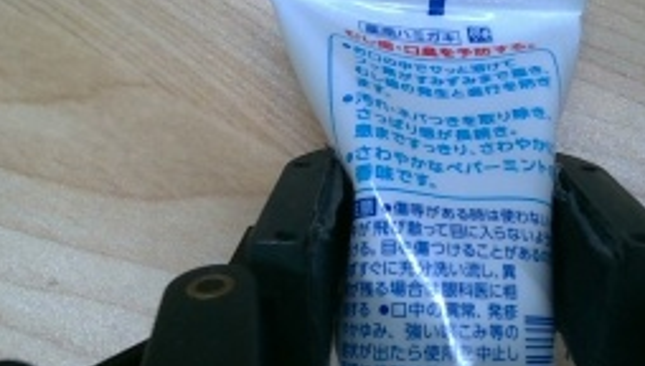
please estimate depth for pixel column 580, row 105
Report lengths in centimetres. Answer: 10.9 cm.
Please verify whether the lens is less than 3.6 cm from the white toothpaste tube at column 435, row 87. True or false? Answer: False.
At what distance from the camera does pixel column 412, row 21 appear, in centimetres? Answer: 8.7 cm.
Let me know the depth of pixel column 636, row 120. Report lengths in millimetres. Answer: 107 mm.
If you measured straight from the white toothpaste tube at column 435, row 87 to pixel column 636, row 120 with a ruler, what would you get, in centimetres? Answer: 5.4 cm.
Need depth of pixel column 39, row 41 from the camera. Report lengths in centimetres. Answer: 12.6 cm.
